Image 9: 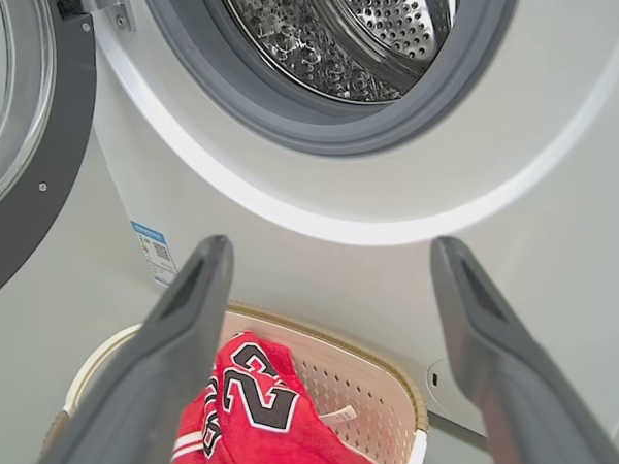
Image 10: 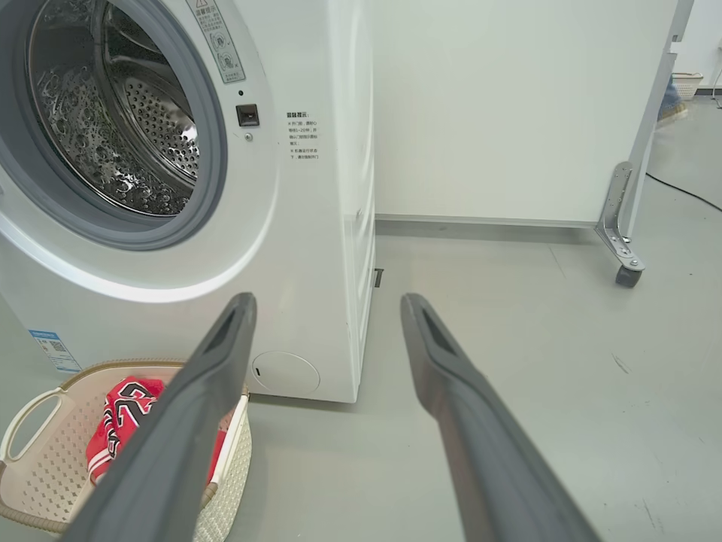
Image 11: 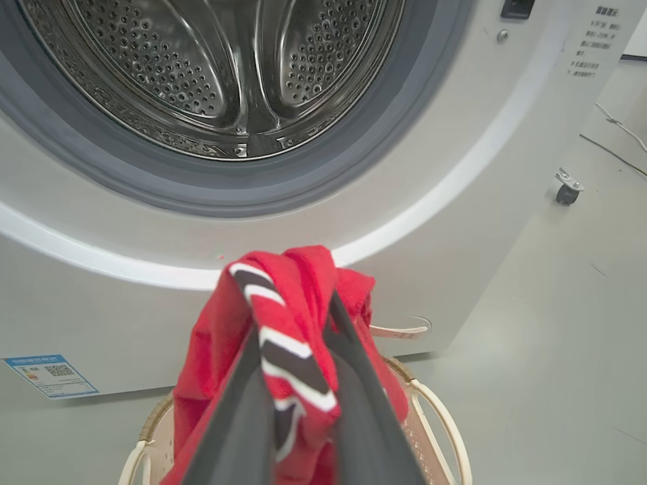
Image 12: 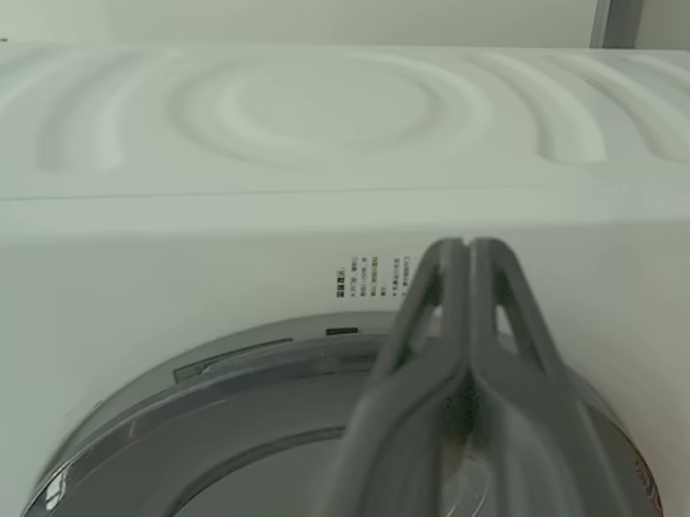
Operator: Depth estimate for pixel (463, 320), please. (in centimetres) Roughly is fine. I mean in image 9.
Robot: 8 cm
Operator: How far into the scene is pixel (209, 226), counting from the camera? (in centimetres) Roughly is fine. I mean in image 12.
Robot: 32 cm
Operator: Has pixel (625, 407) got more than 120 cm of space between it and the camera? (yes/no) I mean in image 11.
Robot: no
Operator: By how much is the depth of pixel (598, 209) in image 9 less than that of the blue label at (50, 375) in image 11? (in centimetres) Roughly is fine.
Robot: 10 cm
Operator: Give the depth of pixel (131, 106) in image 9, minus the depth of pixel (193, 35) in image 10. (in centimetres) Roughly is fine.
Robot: 19 cm
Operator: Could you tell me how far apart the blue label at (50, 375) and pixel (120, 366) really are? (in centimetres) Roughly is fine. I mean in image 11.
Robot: 9 cm
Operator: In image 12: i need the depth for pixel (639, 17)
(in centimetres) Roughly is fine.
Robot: 70 cm
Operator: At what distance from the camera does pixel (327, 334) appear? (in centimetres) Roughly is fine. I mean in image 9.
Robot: 46 cm
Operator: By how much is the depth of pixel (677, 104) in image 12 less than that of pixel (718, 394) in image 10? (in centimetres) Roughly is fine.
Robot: 16 cm
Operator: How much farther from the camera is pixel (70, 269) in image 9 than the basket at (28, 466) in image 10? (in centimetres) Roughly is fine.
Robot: 40 cm
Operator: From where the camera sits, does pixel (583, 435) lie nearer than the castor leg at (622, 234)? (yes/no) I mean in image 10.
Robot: yes
